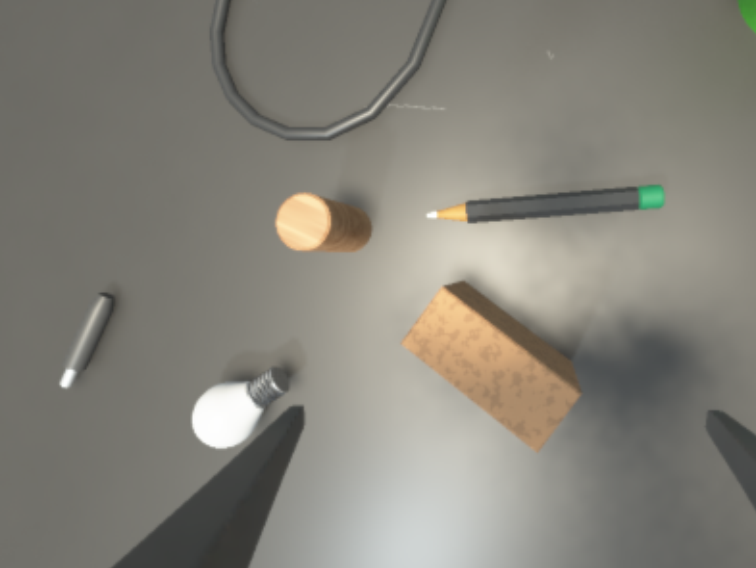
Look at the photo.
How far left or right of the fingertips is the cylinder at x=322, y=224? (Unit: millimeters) Left: 63 mm.
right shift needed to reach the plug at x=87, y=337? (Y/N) N.
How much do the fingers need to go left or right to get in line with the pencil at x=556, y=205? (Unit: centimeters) Right: 3.3 cm.
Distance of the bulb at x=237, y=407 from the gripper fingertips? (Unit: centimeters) 16.9 cm.
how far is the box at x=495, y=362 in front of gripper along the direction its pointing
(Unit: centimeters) 6.9 cm.
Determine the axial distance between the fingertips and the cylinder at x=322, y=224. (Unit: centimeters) 9.9 cm.
